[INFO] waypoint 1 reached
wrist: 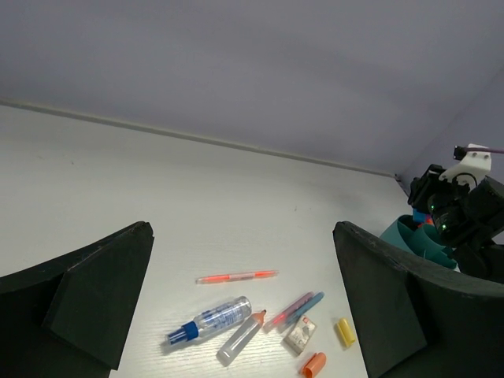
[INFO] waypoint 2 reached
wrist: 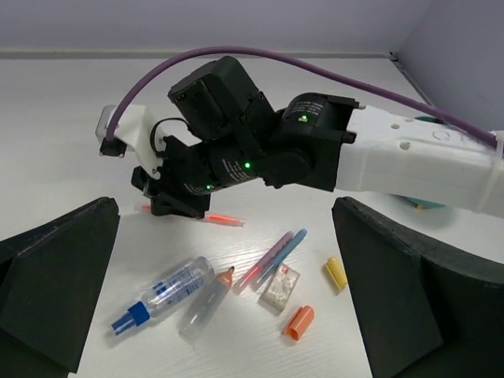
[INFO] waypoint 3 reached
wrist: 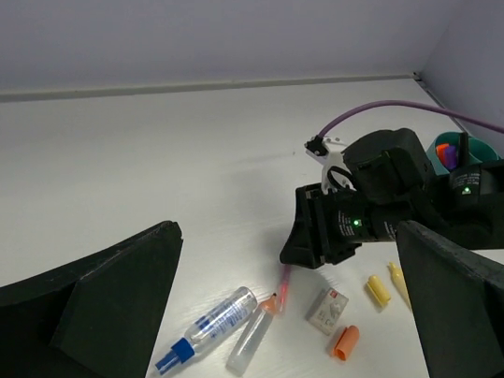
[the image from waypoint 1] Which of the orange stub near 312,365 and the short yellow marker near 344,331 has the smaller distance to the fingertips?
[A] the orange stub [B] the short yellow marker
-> A
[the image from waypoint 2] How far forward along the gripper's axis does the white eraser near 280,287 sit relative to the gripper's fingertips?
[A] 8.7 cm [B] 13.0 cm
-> A
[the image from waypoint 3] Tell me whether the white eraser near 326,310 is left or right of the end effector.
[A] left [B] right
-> B
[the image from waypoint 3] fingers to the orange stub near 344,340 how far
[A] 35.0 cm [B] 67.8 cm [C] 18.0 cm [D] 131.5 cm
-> A
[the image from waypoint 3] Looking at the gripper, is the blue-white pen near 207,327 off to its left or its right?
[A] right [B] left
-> B
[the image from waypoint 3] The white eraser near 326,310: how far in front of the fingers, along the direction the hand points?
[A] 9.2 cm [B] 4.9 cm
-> A
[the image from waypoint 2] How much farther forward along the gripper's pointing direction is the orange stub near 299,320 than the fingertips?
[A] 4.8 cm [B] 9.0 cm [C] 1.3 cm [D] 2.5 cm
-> A
